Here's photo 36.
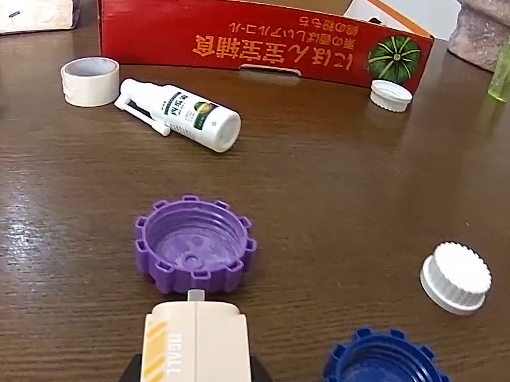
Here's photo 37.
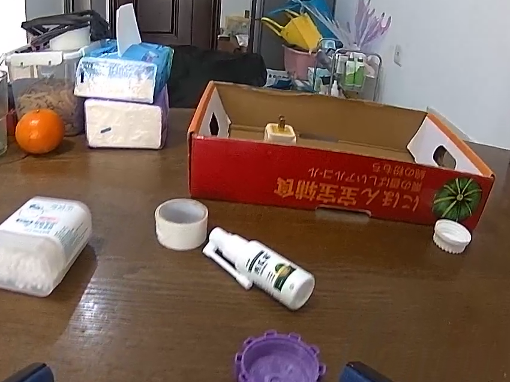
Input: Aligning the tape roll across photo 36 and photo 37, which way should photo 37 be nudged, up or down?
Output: up
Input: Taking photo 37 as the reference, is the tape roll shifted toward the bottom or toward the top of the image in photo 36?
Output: toward the top
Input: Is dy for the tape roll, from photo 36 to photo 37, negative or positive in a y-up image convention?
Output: negative
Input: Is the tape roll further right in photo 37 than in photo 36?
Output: yes
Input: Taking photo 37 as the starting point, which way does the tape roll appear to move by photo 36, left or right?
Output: left
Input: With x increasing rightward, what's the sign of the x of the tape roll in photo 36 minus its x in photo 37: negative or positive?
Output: negative
